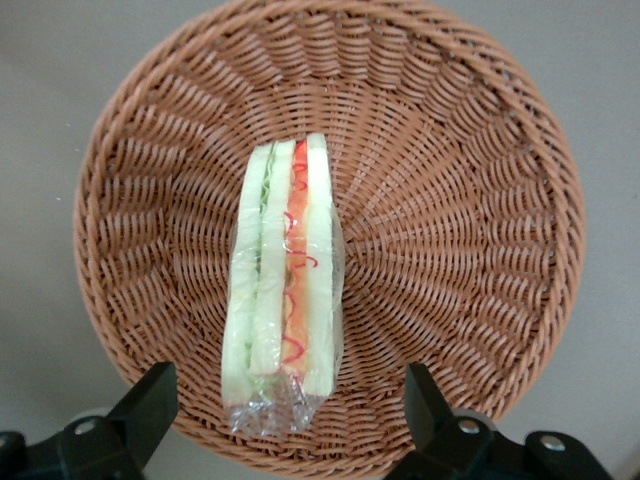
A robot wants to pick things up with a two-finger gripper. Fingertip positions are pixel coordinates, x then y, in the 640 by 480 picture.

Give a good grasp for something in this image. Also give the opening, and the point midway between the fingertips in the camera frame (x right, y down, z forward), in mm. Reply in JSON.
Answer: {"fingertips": [[208, 313], [357, 309]], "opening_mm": 72, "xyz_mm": [-19, 32, 184]}

